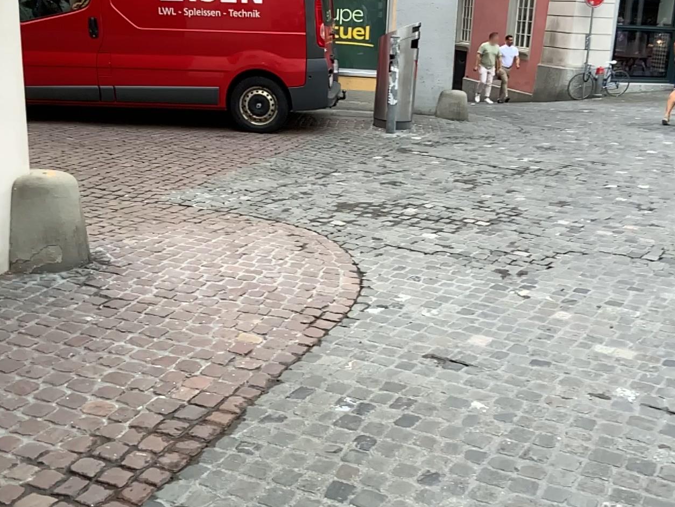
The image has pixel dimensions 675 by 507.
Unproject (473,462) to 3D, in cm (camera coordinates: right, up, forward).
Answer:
(45, -69, 283)

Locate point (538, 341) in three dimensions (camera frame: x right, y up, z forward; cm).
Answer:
(91, -40, 387)

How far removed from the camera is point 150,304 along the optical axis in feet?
13.7

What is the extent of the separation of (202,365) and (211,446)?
65cm

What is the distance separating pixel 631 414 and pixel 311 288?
1.92 m

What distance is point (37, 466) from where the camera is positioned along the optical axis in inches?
110

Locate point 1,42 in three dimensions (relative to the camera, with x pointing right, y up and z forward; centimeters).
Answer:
(-162, 102, 425)

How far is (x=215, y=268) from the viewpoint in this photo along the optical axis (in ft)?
15.6

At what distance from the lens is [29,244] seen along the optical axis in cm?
448

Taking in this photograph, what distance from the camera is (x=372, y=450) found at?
115 inches

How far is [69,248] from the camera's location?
4576 millimetres

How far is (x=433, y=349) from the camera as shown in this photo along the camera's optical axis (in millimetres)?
3786

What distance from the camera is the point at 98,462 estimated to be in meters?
2.84

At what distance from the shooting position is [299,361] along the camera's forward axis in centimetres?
367
